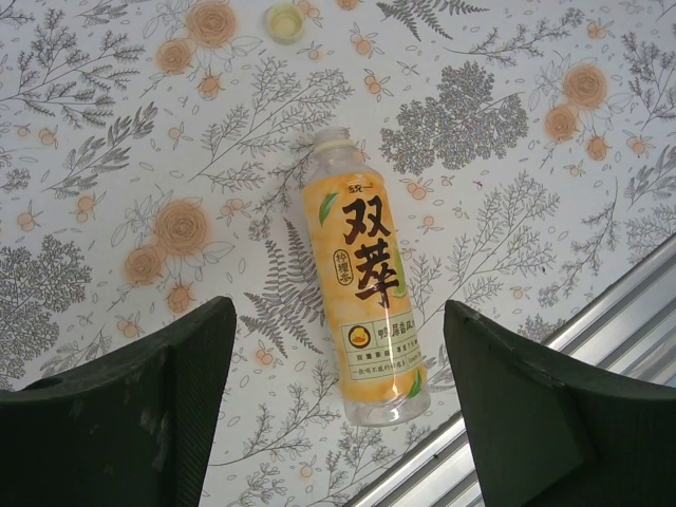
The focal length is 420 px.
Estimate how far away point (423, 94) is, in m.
0.35
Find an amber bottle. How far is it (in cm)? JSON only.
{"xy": [364, 306], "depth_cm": 27.5}
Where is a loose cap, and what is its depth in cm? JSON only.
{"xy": [283, 19], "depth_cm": 34.6}
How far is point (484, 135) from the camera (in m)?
0.35
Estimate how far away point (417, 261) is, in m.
0.34
